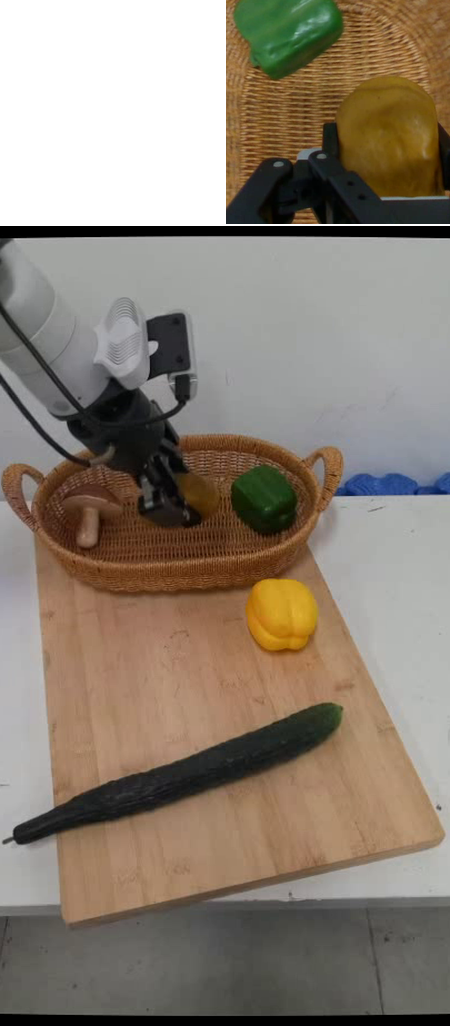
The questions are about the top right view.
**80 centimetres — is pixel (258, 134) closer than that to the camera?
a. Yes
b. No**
a. Yes

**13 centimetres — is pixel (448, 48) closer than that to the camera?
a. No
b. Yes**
a. No

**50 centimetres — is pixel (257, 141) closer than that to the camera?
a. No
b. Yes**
b. Yes

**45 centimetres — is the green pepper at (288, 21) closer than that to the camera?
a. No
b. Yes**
b. Yes

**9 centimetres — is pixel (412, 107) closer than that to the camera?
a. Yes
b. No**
b. No

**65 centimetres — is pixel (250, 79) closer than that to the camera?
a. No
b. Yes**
b. Yes

